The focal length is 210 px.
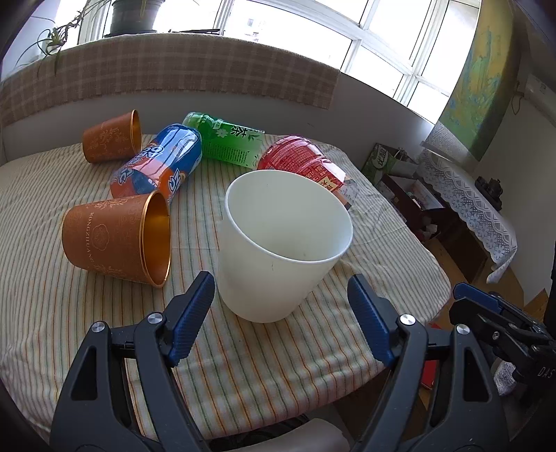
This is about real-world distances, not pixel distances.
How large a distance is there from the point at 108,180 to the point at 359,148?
2.403 feet

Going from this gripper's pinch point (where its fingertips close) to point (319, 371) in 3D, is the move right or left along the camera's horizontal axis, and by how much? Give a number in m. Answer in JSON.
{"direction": "right", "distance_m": 0.031}

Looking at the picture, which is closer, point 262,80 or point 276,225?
point 276,225

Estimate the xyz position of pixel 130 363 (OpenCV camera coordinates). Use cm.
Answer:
(-10.3, 10.0, 9.6)

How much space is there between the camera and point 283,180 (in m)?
0.140

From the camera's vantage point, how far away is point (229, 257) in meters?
0.110

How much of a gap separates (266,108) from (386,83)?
5.048 ft

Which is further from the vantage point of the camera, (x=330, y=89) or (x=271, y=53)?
(x=330, y=89)

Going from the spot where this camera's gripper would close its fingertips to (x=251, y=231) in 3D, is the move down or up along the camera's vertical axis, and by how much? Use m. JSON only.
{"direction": "up", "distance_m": 0.027}

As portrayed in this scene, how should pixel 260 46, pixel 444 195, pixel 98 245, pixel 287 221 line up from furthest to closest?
pixel 444 195, pixel 260 46, pixel 287 221, pixel 98 245

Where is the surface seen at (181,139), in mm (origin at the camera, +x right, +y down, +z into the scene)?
(-105, -87, 203)

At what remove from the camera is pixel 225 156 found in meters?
0.277

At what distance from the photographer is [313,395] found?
0.118 metres

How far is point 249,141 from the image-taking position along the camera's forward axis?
0.874 feet

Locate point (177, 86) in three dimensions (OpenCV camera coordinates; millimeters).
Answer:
(-210, -277, 344)

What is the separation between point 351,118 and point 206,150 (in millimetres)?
502

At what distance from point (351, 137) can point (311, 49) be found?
878mm

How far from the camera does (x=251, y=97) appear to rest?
433 mm

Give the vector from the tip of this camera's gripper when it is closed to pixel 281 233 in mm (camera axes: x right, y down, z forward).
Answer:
(3, -25, 37)

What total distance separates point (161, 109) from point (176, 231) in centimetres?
33.6

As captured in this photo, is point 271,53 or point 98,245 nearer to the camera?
point 98,245

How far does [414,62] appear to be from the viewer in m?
1.191

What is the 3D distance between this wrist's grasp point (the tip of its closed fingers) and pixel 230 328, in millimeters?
60

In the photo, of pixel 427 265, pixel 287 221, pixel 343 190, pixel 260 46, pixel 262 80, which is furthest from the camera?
pixel 262 80

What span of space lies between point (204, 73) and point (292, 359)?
48.9 cm

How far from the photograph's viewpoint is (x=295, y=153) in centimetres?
21.3

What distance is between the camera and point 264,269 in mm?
97
